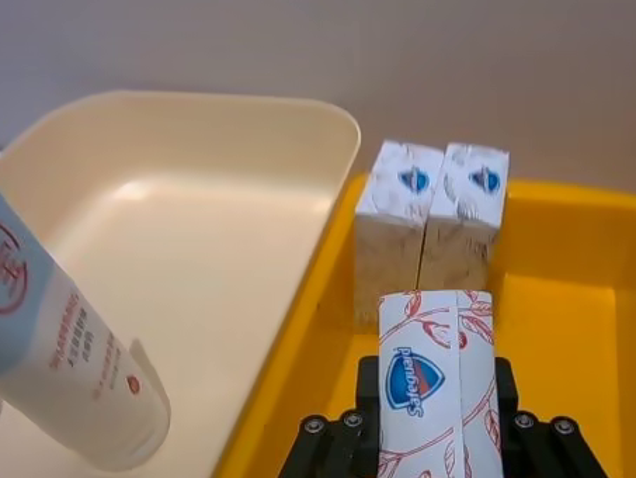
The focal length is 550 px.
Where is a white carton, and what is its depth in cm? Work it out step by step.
Location: (469, 200)
Opposite edges: (430, 213), (500, 225)
Span in the image = √((500 - 430)² + (225 - 213)²) = 71 px
True span ≈ 3.4 cm
Distance from the camera = focal length · true span / span in the image = 550 · 3.4 / 71 = 26.3 cm
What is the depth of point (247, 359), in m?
0.337
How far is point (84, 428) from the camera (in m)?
0.257
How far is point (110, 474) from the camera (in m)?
0.295
